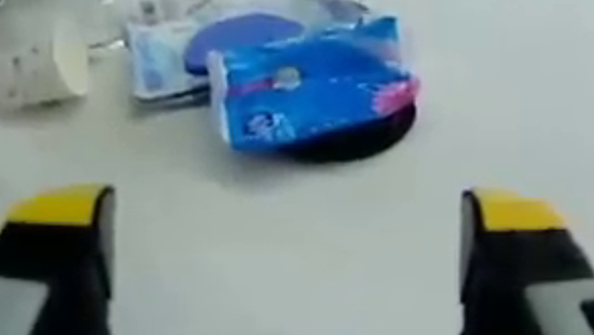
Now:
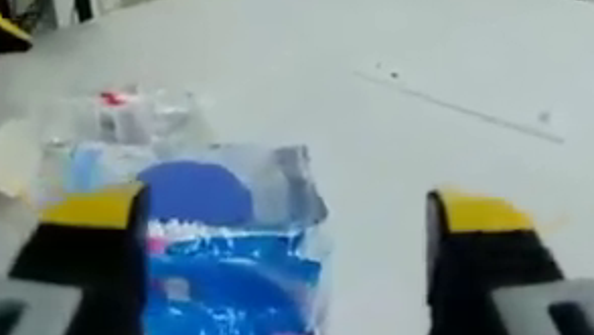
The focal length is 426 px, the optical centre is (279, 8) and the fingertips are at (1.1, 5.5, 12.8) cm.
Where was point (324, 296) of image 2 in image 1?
[407, 48]
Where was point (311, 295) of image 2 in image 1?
[395, 48]
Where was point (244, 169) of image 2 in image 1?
[280, 9]
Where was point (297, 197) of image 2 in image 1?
[336, 11]
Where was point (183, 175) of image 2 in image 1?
[228, 28]
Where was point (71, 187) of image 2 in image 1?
[139, 63]
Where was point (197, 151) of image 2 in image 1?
[234, 10]
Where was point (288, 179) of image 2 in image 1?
[322, 4]
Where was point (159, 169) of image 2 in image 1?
[205, 32]
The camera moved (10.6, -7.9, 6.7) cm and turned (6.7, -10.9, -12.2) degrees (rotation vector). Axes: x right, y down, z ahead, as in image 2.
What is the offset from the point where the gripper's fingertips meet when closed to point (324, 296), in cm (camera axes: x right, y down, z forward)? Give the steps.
Same point in image 1: (407, 48)
Lens distortion: large, but it mostly cancels out here
With the camera's turn undone = (407, 48) rotated by (-6.7, 10.9, 12.2) degrees = (487, 142)
Parallax in x = 487 - 324 = 163 px
Pixels from centre = 487 - 279 = 208 px
Depth = (focal length × move right - pixels from centre × move ahead) / parallax = (426 × 10.6 - 208 × 6.7) / 163 = (4515.6 - 1393.6) / 163 = 3122 / 163 = 19.2 cm
Right of the camera ≈ 2.4 cm
Down from the camera ≈ 15.6 cm
Offset = (right, down, depth) - fingertips = (2.4, 15.6, 19.2) - (1.1, 5.5, 12.8) = (1.3, 10.1, 6.4) cm
Would the fingertips close on that exact spot? no
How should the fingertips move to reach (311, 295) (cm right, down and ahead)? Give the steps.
Same point in image 1: (395, 48)
Lens distortion: large, but it mostly cancels out here
With the camera's turn undone = (395, 48) rotated by (-6.7, 10.9, 12.2) degrees = (473, 139)
Parallax in x = 473 - 311 = 162 px
Pixels from centre = 473 - 279 = 194 px
Depth = (focal length × move right - pixels from centre × move ahead) / parallax = (426 × 10.6 - 194 × 6.7) / 162 = (4515.6 - 1299.8) / 162 = 3215.8 / 162 = 19.9 cm
Right of the camera ≈ 1.8 cm
Down from the camera ≈ 16.1 cm
Offset = (right, down, depth) - fingertips = (1.8, 16.1, 19.9) - (1.1, 5.5, 12.8) = (0.7, 10.6, 7.1) cm
Would the fingertips close on that exact spot? no
